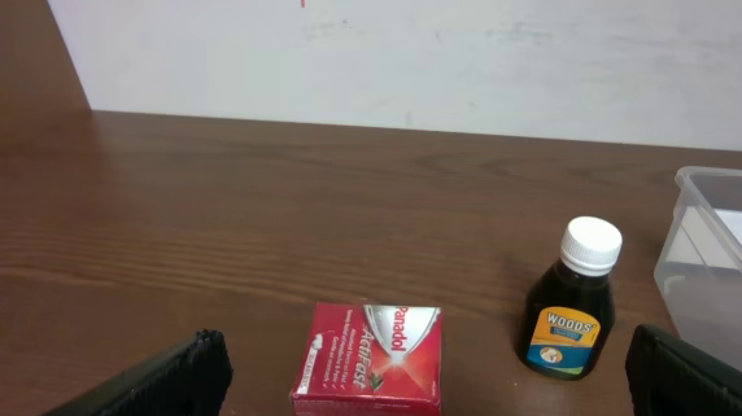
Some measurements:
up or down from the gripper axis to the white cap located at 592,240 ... down
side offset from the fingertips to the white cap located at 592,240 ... 95 millimetres right
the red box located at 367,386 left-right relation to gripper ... left
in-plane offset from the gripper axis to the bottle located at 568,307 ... 89 millimetres right, then 92 millimetres down
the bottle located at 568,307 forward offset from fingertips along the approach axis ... 123 millimetres
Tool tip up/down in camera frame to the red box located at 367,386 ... down
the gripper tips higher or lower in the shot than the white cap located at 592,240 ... lower
